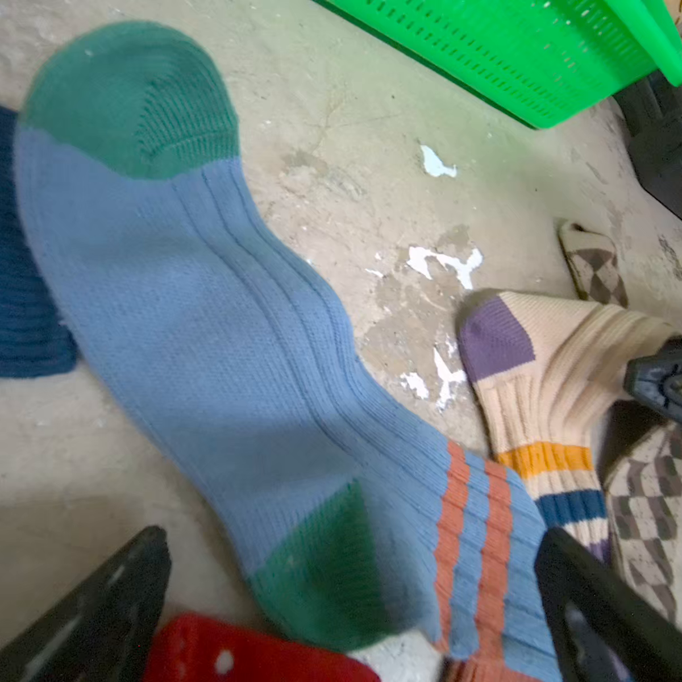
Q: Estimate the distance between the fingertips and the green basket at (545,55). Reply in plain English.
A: About 295 mm.
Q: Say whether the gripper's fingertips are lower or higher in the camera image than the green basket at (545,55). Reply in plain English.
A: The gripper's fingertips are lower in the camera image.
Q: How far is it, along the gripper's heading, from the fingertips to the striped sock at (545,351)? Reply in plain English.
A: 113 mm from the fingertips.
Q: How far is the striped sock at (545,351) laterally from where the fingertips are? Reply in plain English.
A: About 98 mm to the right.
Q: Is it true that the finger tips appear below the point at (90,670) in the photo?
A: No.
